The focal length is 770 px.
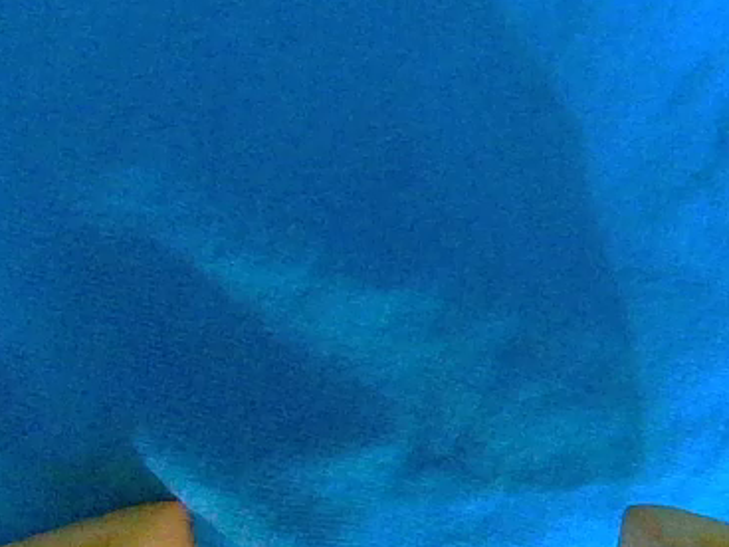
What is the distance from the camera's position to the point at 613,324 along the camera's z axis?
0.331 ft

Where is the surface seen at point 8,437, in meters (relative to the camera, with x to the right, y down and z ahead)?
(-0.039, 0.018, 0.085)

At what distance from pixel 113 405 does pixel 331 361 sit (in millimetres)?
25

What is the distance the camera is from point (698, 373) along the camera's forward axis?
0.105 metres

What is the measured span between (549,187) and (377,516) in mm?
47

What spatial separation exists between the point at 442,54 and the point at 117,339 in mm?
50

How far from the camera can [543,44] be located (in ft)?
0.313

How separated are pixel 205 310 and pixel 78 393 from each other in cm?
1.6

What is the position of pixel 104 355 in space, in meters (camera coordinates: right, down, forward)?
(-0.029, 0.009, 0.086)

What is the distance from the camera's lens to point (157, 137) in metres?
0.086

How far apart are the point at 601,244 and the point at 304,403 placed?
0.141ft

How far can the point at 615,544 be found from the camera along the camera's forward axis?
10.6 centimetres

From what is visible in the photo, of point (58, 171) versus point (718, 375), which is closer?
point (58, 171)

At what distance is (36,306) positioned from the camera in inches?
3.30

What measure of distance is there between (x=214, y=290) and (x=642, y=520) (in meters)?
0.054

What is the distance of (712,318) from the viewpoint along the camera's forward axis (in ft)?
0.342

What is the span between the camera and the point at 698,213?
0.102m

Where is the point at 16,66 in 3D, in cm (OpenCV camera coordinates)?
(-3.7, -2.2, 8.2)

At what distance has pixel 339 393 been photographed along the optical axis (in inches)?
3.67
